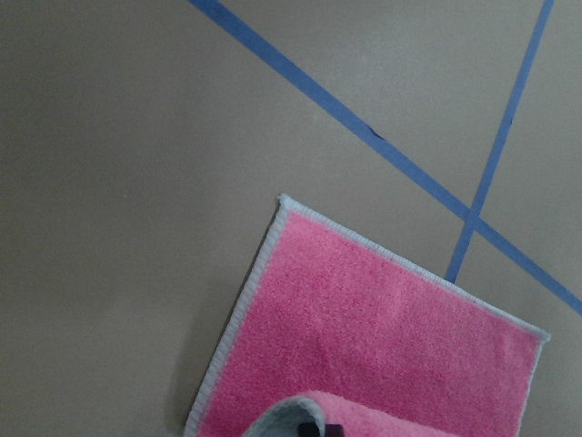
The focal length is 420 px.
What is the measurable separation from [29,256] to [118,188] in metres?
0.045

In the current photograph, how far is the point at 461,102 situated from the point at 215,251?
0.198m

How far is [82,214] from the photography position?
0.183 m

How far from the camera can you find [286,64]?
0.229 m

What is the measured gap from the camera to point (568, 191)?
13.42 inches

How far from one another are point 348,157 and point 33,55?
0.528ft

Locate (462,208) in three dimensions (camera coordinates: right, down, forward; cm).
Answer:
(11.6, -0.8, 28.6)

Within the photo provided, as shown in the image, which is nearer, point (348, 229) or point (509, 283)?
point (348, 229)

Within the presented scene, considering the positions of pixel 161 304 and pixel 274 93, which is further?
pixel 274 93

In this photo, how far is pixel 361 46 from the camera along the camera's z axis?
251 mm

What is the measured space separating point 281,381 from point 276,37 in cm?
18.2

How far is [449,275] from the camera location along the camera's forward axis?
280 mm

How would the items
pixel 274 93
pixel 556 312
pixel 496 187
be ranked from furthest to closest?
pixel 556 312, pixel 496 187, pixel 274 93

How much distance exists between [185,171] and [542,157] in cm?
27.6

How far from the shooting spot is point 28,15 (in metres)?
0.175

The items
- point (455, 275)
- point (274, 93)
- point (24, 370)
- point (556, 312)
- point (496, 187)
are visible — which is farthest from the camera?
point (556, 312)

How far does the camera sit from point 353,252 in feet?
0.793

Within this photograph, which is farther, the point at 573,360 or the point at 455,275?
the point at 573,360

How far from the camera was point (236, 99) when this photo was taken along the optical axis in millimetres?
216

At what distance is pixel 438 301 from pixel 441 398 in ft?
0.202

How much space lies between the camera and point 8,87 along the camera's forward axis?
0.171 metres

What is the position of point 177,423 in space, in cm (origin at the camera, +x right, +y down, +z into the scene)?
(-5.4, 9.6, 20.0)

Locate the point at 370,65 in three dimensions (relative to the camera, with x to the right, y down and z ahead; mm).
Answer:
(48, -93, 254)
